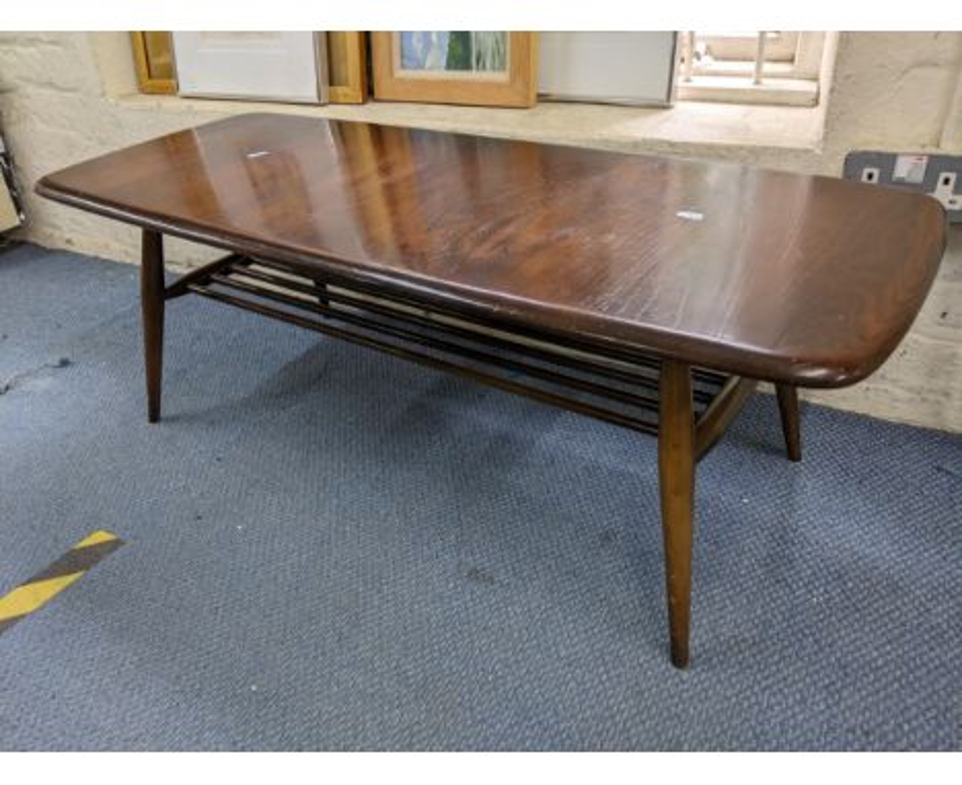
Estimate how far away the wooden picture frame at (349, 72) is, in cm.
207.2
